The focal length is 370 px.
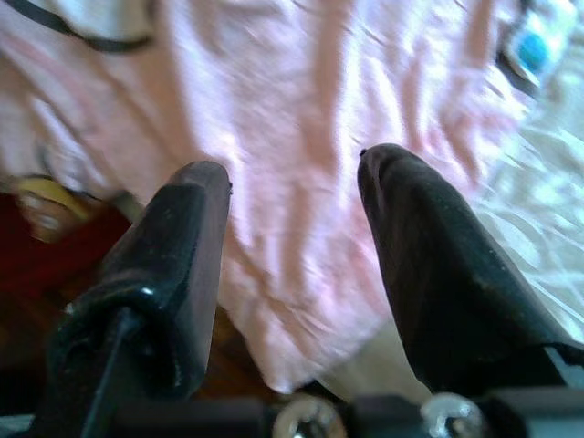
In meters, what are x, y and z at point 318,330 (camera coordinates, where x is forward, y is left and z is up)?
(0.266, -0.021, -0.083)

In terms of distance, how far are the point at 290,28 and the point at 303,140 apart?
7.8 cm

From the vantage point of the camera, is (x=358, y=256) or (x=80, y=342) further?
(x=358, y=256)

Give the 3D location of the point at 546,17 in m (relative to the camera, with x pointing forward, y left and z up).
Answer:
(0.270, -0.190, 0.149)

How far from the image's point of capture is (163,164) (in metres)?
0.274

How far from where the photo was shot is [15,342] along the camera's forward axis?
81.0cm

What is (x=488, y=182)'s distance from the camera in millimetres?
275

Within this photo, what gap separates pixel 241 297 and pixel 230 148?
115 millimetres

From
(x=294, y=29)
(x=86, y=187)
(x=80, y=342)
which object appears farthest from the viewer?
(x=86, y=187)

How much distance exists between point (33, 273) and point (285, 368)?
72.0 cm

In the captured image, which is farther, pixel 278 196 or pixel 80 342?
pixel 278 196

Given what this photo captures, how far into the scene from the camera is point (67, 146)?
280 mm

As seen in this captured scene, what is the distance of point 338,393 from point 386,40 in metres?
0.276

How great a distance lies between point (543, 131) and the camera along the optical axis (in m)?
0.280

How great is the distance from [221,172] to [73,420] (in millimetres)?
55

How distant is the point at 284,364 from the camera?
0.274m

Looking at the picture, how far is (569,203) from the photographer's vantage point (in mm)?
270

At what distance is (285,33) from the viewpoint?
0.254 metres

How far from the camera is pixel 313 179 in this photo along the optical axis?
265 millimetres

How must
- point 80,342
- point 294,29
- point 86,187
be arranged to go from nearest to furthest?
point 80,342, point 294,29, point 86,187

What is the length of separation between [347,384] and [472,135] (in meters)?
0.219

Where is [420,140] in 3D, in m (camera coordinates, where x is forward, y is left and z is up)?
(0.269, -0.096, 0.056)

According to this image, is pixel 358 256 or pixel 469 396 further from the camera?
pixel 358 256
